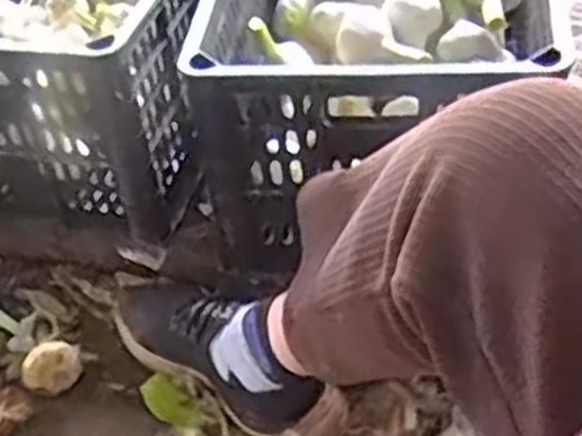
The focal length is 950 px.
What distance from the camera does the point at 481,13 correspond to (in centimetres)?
91.4

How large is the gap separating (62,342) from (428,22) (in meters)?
0.451

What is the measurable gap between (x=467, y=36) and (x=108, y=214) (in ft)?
1.236

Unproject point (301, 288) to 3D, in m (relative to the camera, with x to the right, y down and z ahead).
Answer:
(0.008, 0.050, 0.691)

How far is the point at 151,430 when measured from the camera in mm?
846

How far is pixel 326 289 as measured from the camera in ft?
2.073

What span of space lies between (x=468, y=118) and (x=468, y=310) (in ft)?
0.332

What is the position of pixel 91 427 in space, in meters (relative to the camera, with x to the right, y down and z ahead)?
(-0.174, 0.182, 0.852)

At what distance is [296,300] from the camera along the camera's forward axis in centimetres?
69.5

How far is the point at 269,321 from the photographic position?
30.17 inches

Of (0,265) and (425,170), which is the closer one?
(425,170)

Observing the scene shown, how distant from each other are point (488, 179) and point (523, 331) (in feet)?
0.253

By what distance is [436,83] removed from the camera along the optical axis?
681 mm

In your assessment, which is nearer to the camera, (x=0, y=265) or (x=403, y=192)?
(x=403, y=192)

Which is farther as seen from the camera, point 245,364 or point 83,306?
point 83,306

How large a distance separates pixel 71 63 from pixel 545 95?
415mm

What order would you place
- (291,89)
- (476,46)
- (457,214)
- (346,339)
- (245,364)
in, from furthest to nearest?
(476,46), (245,364), (291,89), (346,339), (457,214)

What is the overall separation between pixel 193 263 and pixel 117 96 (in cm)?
19.9

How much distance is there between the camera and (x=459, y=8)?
0.922 meters

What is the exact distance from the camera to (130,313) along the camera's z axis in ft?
2.928

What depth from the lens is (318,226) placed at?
69.1 centimetres

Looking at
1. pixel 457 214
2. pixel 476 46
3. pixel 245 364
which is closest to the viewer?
pixel 457 214

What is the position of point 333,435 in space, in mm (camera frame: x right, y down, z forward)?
(35, 179, 800)
